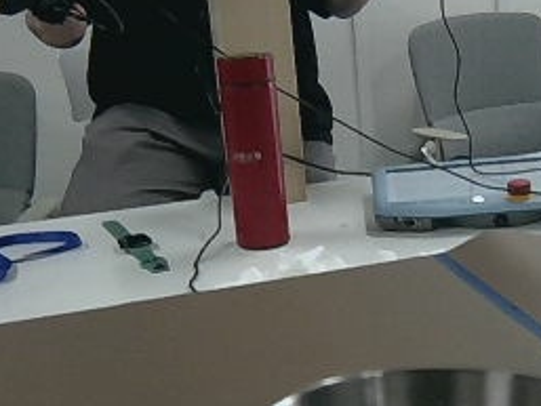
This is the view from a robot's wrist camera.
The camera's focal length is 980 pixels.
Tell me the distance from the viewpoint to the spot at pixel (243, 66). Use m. 1.096
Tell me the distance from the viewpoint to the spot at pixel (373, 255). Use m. 1.079
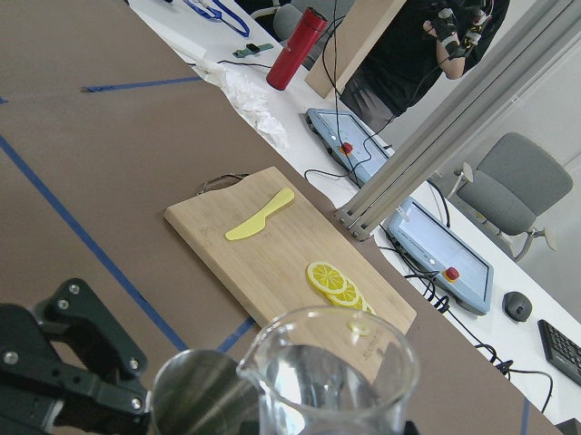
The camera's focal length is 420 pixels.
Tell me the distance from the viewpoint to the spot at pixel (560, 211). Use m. 2.268
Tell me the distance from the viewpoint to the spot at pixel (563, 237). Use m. 2.310
